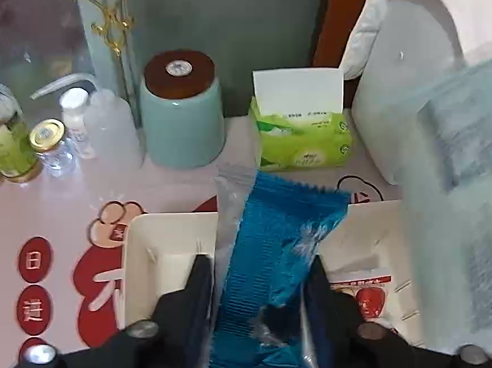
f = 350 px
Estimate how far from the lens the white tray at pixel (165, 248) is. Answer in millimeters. I'd estimate 383 millimeters.
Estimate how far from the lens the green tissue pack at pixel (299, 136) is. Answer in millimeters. I'd estimate 444 millimeters.
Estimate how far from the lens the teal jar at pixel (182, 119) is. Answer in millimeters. I'd estimate 397 millimeters.
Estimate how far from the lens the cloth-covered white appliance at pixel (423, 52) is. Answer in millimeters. I'd estimate 332 millimeters.
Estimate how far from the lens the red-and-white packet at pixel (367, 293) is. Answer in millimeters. I'd estimate 341 millimeters.
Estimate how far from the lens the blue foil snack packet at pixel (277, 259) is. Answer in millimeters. I'd estimate 108 millimeters.
